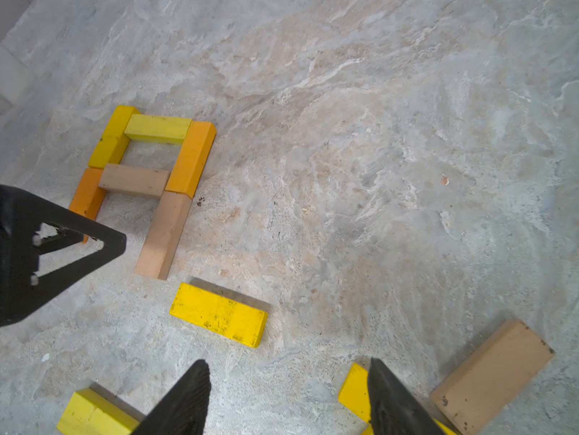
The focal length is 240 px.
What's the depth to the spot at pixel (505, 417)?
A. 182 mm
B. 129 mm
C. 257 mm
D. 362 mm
A
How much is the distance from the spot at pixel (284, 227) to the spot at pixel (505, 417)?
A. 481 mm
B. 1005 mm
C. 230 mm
C
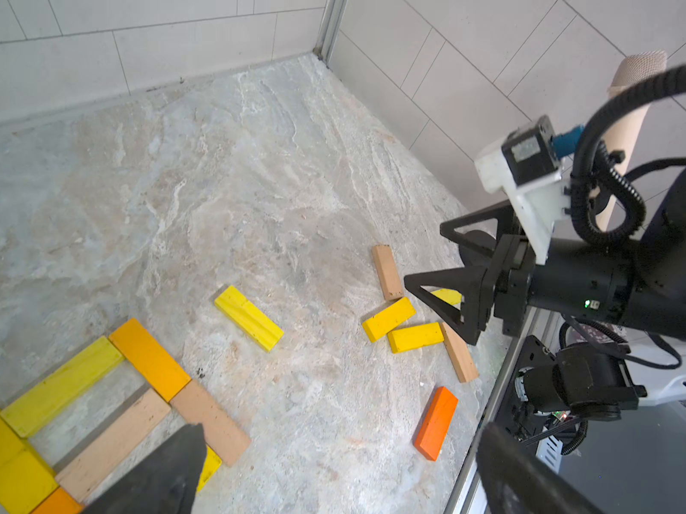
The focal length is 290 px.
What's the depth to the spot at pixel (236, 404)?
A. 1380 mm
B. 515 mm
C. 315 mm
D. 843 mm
C
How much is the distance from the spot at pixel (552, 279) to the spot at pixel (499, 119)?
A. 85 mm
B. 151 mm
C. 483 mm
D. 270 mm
C
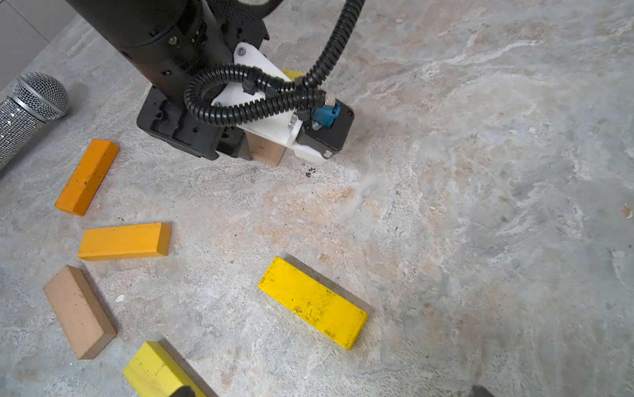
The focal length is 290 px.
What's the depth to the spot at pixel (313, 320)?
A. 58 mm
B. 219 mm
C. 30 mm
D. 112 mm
B
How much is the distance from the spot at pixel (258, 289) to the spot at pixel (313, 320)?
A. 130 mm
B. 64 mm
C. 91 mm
B
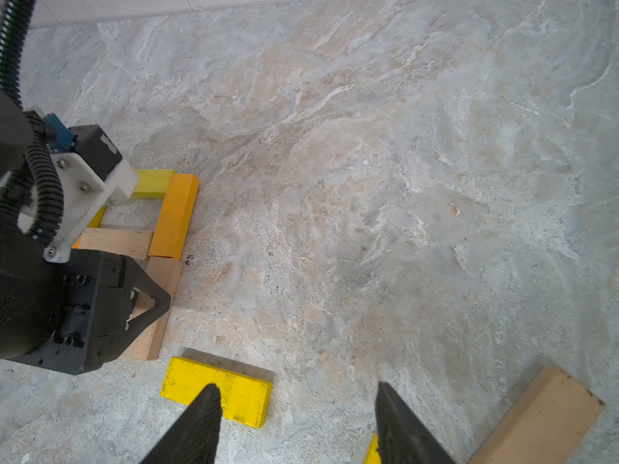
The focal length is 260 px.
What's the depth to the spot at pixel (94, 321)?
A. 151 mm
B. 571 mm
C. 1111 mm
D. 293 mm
A
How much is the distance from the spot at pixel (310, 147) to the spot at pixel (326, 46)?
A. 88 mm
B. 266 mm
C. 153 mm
C
